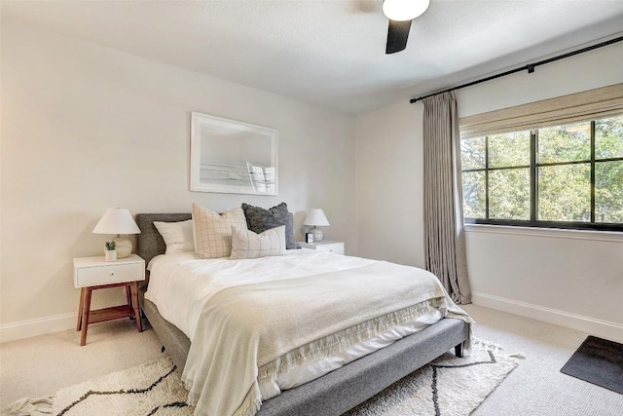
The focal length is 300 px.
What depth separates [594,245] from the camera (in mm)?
2617

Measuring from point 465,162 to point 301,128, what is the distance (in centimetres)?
218

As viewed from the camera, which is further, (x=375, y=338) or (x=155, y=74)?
(x=155, y=74)

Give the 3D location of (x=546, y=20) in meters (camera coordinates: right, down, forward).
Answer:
(1.83, -1.45, 2.30)

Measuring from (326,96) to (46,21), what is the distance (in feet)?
9.33

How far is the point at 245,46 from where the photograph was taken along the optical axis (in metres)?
2.71

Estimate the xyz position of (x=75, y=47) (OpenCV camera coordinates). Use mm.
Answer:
(-2107, -1433, 2637)

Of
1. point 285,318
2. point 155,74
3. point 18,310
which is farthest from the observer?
point 155,74

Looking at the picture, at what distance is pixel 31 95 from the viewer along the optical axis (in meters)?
2.46

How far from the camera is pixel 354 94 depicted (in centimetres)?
390

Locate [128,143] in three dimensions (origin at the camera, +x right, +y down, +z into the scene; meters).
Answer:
(-1.77, -0.62, 2.87)

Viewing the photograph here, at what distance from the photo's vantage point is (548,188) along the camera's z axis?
297cm

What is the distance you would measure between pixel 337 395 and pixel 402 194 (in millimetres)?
3209

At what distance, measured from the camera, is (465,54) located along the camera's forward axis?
282 centimetres

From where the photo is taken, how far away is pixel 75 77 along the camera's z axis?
2635 mm

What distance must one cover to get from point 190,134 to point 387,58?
2.20 m

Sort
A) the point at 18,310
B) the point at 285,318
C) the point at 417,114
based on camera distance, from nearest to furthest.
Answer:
the point at 285,318, the point at 18,310, the point at 417,114

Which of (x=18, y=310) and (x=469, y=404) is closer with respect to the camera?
(x=469, y=404)

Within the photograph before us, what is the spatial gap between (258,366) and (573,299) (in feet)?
10.0

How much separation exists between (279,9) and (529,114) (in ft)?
8.48

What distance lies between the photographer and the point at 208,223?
2.66 meters

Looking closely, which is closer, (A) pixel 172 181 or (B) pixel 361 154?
(A) pixel 172 181

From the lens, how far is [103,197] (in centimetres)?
274
